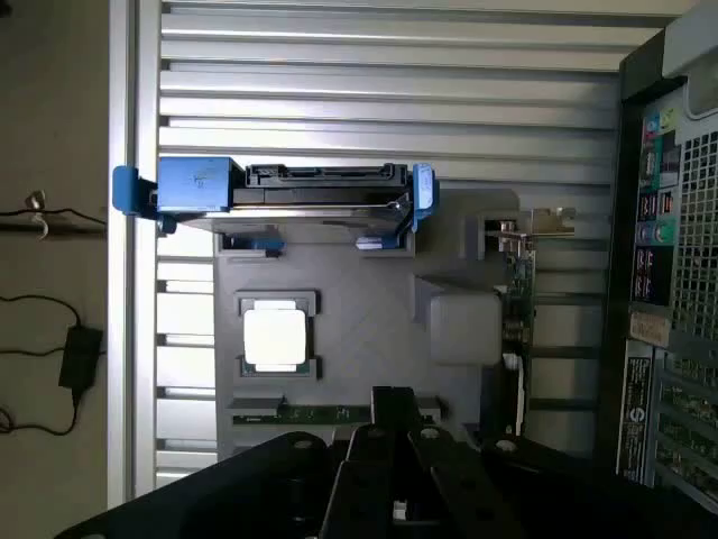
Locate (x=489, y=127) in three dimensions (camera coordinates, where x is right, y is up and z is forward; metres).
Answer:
(0.094, 0.105, 0.315)

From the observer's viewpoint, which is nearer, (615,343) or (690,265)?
(690,265)

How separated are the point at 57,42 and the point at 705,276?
1.54 meters

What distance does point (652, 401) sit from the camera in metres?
0.30

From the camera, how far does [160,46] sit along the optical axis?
1.050 ft

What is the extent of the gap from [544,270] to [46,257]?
1329mm

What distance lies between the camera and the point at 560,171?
1.035 feet

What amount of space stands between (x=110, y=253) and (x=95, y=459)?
1.19 meters

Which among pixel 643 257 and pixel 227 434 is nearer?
pixel 643 257

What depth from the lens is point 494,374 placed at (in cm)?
25.4

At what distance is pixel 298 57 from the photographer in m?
0.32

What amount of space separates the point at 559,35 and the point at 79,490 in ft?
5.03

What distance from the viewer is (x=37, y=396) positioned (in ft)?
4.02

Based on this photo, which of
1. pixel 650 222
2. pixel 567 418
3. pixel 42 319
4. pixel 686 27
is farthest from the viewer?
pixel 42 319

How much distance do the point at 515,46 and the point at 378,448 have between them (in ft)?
1.03

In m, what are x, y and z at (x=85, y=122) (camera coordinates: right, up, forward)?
(-0.751, 0.419, 1.205)

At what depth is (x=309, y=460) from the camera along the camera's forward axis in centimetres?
9.7

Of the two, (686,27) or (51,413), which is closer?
(686,27)

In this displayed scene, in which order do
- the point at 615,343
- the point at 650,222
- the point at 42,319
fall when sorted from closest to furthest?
1. the point at 650,222
2. the point at 615,343
3. the point at 42,319

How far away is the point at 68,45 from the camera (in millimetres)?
1201

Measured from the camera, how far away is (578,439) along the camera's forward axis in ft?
1.06

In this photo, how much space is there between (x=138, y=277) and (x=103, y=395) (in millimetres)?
1100

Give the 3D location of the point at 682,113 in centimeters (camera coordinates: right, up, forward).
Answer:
(19.2, 9.5, 25.8)
